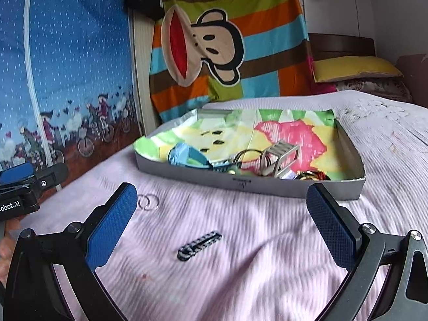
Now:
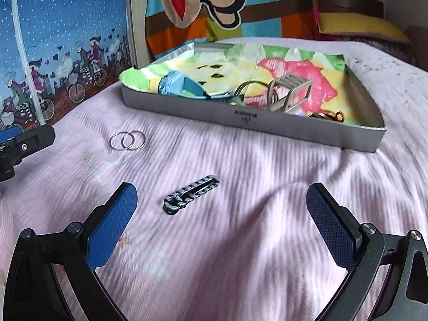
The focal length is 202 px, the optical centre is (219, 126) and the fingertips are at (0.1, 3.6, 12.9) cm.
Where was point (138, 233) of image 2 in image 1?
[158, 273]
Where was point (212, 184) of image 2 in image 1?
[216, 238]
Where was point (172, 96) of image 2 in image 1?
[180, 166]
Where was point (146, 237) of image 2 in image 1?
[165, 276]
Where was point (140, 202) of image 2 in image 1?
[158, 251]
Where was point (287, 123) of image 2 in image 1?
[278, 186]
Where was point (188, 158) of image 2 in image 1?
[196, 217]
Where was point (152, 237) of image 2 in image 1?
[169, 277]
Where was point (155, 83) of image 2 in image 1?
[164, 151]
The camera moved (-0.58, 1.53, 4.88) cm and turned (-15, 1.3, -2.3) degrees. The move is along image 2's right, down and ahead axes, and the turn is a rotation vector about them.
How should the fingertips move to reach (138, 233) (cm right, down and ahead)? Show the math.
Same point in image 1: (158, 273)
Lens distortion: too large to triangulate
Depth ~ 12.1 cm
Right of the camera ~ -5.8 cm
Down from the camera ~ 7.6 cm
Offset = (right, down, depth) - fingertips = (-5.8, 7.6, 12.1) - (0.1, 3.6, 12.9) = (-5.9, 4.0, -0.8) cm
If I closed now, would that point be between the fingertips? no
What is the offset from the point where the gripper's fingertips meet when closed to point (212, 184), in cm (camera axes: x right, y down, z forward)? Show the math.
Same point in image 1: (216, 238)
Lens distortion: too large to triangulate
Depth ~ 16.9 cm
Right of the camera = (x - centre x) * depth / focal length = (212 - 219) * 16.9 / 202 = -0.6 cm
Down from the camera = (y - centre y) * depth / focal length = (184 - 126) * 16.9 / 202 = 4.9 cm
Offset = (right, down, depth) - fingertips = (-0.6, 4.9, 16.9) - (0.1, 3.6, 12.9) = (-0.7, 1.3, 4.0) cm
If I closed now, would that point be between the fingertips? no
